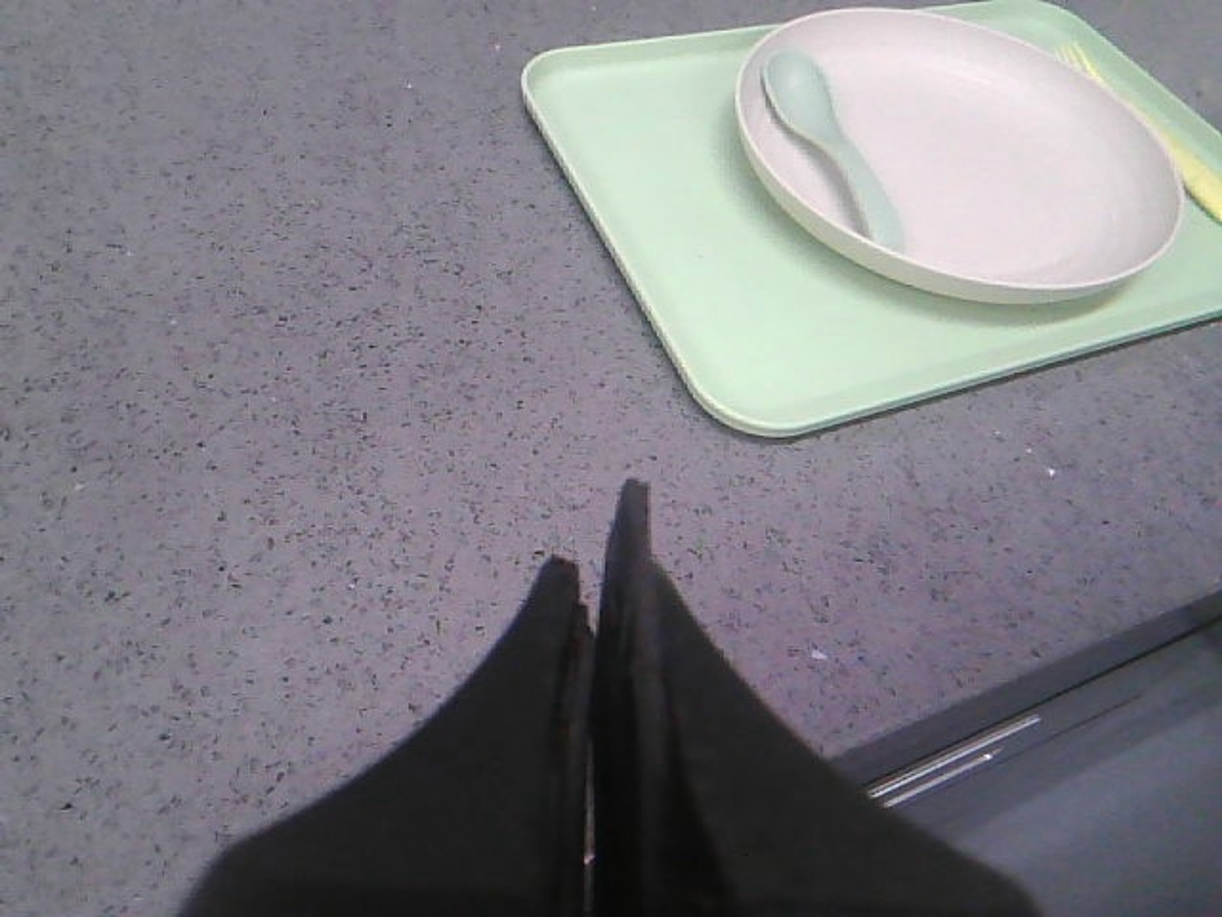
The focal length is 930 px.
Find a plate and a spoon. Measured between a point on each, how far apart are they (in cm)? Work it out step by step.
Plate: pixel (1037, 191), depth ~ 48.8 cm
Spoon: pixel (795, 86), depth ~ 49.3 cm
Difference across the image ~ 13.6 cm
Depth difference = 49.3 - 48.8 = 0.5 cm
Straight-line distance = sqrt(difference across the image**2 + depth difference**2) = sqrt(13.6**2 + 0.5**2) = 13.6 cm
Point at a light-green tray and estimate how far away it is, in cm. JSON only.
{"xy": [787, 339], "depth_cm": 40.4}
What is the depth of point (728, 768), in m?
0.073
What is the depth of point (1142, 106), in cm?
55.6
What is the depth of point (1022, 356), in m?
0.409
